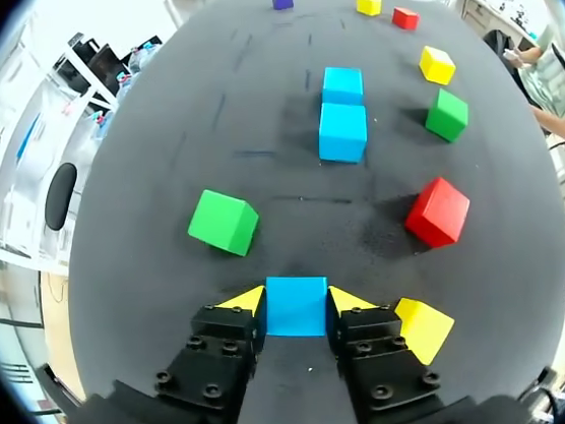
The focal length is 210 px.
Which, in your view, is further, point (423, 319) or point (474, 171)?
point (474, 171)

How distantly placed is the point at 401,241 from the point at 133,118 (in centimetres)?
32.9

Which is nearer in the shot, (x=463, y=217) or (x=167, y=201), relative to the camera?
(x=463, y=217)

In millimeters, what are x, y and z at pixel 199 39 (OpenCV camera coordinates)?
(-147, -290, 254)

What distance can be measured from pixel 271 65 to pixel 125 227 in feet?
0.74

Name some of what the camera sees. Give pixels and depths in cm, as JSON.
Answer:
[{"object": "blue cube", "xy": [297, 317], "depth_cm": 9.4}, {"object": "desk", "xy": [166, 294], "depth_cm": 14.4}]

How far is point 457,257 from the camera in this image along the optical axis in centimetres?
11.4

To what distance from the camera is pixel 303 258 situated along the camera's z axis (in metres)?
0.14

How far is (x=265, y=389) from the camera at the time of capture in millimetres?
113

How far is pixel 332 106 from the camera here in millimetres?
130

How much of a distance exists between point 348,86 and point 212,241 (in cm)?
14.1

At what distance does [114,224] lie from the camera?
17.2 centimetres

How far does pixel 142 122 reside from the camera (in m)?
0.21

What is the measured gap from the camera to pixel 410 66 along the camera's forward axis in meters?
0.17

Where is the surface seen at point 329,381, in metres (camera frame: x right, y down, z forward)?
(0.029, 0.115, 0.108)

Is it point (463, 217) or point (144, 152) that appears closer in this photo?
point (463, 217)

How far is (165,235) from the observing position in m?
0.16

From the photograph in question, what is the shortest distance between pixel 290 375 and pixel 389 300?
3.32 inches
